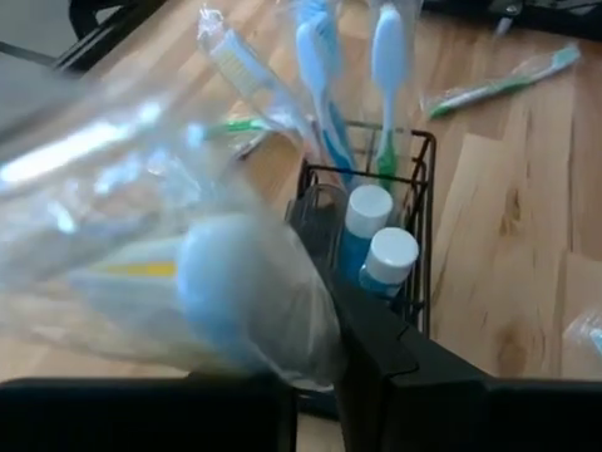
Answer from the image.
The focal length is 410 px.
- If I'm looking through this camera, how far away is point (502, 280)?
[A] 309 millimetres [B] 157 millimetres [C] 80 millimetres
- A
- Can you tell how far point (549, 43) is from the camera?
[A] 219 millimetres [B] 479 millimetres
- B
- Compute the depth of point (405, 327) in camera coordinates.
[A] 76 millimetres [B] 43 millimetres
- A
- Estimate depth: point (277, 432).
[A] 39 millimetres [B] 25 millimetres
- A
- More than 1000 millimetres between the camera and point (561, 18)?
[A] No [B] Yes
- A
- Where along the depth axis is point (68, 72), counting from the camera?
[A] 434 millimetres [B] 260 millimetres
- A
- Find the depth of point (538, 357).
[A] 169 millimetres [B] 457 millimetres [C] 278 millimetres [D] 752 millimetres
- C
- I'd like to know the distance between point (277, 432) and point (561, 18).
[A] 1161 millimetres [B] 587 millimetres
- B
